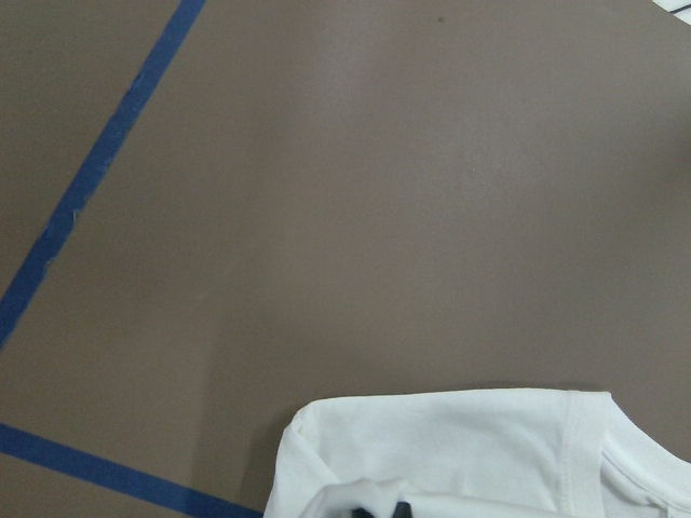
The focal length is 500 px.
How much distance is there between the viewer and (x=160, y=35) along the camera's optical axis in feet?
0.788

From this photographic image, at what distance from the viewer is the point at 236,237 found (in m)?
0.235

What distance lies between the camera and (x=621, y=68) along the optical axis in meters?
0.337

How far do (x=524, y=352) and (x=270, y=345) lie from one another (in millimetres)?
139

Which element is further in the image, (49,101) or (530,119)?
(530,119)

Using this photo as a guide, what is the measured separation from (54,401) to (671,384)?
1.083ft

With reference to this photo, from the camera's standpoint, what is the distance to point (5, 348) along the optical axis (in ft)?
0.653

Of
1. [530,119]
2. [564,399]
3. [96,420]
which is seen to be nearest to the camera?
[96,420]

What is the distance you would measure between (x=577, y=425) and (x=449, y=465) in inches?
3.19

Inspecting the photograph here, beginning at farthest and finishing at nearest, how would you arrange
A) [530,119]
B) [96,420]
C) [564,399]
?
[530,119] → [564,399] → [96,420]

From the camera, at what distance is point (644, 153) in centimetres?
33.0

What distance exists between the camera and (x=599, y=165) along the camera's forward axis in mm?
315

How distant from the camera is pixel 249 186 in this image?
0.242 metres

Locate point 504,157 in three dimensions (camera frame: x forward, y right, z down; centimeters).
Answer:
(29.3, 9.2, -6.1)

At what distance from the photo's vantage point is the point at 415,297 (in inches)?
10.21

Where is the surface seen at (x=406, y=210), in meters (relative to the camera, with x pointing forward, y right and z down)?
(0.266, 0.032, -0.027)

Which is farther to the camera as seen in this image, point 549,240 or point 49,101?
point 549,240

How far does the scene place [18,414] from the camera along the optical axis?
19.6cm

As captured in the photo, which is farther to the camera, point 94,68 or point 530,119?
point 530,119

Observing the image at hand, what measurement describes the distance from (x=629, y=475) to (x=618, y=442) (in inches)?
0.74

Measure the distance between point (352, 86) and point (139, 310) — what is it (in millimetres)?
156

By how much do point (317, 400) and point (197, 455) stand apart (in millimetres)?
57

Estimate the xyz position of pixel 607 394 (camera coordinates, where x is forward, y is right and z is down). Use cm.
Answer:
(28.5, 14.8, 7.5)
